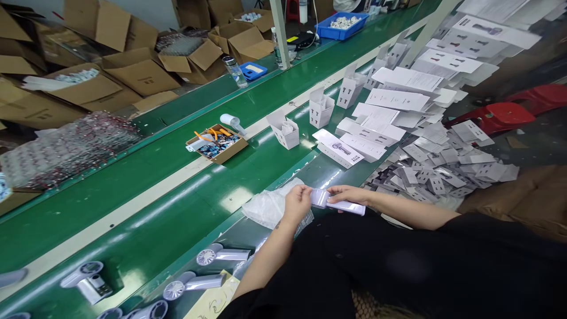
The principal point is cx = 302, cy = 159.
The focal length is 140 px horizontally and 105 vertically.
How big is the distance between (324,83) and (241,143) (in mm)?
727

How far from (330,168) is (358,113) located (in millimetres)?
332

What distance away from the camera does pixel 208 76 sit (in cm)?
188.4

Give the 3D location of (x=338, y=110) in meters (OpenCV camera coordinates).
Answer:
(0.222, -0.400, 0.863)

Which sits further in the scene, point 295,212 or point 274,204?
point 274,204

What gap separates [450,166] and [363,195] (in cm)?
165.9

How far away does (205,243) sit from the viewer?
0.509 metres

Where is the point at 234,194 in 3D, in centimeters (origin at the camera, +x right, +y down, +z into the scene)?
(-29.4, 20.6, 60.4)

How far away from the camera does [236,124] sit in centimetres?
63.9

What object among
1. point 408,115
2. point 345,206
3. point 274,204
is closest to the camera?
point 345,206

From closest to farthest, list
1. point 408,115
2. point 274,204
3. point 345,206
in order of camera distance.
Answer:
point 345,206 < point 274,204 < point 408,115

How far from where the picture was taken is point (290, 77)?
3.382 feet

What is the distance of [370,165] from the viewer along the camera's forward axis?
0.654 meters

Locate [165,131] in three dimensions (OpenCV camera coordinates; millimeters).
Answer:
(-754, -201, 762)

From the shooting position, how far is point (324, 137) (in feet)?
2.018

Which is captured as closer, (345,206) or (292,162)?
(345,206)

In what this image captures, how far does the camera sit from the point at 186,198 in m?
0.603

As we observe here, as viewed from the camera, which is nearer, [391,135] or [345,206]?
[345,206]

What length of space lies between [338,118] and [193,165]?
0.876 m

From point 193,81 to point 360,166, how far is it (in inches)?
110.78

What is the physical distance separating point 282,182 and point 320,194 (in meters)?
0.240

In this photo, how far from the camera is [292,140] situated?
0.612m

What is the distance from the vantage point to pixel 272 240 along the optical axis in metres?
0.296
